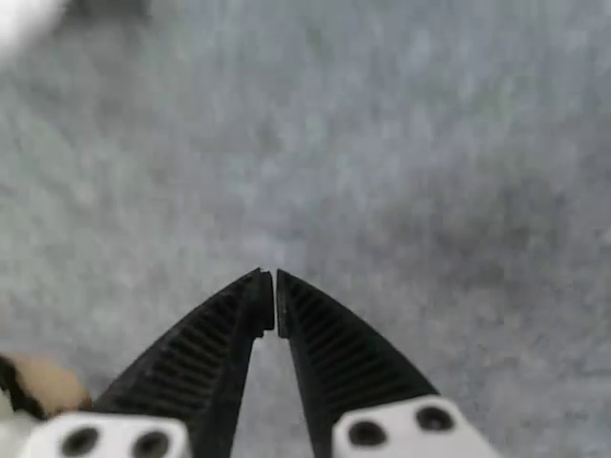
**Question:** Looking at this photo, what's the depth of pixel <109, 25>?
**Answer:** 4.1in, roughly.

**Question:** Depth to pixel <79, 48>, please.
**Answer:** It's about 4.2in away.

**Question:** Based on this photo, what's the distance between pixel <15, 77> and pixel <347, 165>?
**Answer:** It comes to 3.5in.

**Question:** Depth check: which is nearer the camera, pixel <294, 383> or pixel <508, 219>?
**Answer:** I'd say pixel <508, 219>.

